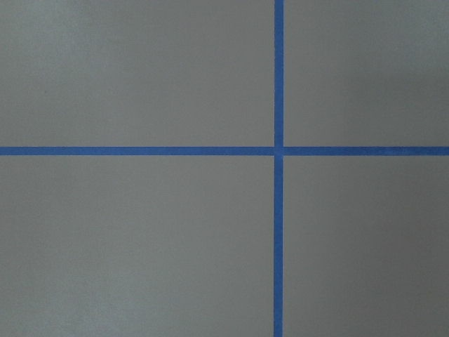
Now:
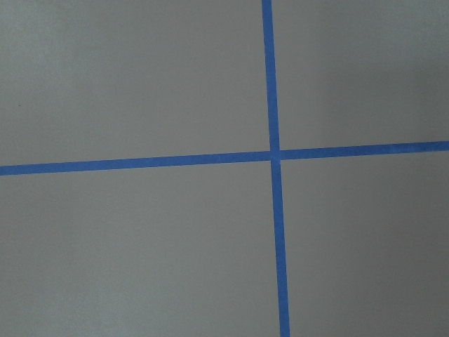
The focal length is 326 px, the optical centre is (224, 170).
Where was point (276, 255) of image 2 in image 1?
[274, 244]
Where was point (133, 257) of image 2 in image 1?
[141, 237]
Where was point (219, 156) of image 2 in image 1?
[226, 149]
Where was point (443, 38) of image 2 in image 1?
[444, 49]
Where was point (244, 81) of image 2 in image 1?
[254, 79]
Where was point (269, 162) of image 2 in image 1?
[272, 157]
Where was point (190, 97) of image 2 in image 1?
[202, 92]
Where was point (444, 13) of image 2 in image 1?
[447, 25]
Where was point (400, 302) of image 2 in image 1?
[389, 296]
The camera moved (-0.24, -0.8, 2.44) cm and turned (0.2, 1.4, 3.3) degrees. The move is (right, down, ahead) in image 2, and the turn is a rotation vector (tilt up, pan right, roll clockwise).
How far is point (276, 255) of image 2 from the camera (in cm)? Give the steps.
Same point in image 1: (274, 244)
Lens distortion: small
Corrected for the turn = (274, 244) rotated by (-0.2, -1.4, -3.3) degrees = (270, 242)
Shift in y = 242 - 255 = -13 px
Pixels from centre = 242 - 170 = 72 px
Depth = (focal length * move down - pixels from centre * move ahead) / shift = (326 * (-0.8) - 72 * 2.44) / (-13) = (-260.8 - 175.68) / (-13) = -436.48 / (-13) = 33.6 cm
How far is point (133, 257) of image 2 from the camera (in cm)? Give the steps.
Same point in image 1: (141, 237)
Lens distortion: small
Corrected for the turn = (141, 237) rotated by (-0.2, -1.4, -3.3) degrees = (136, 244)
Shift in y = 244 - 257 = -13 px
Pixels from centre = 244 - 170 = 74 px
Depth = (focal length * move down - pixels from centre * move ahead) / shift = (326 * (-0.8) - 74 * 2.44) / (-13) = (-260.8 - 180.56) / (-13) = -441.36 / (-13) = 34.0 cm
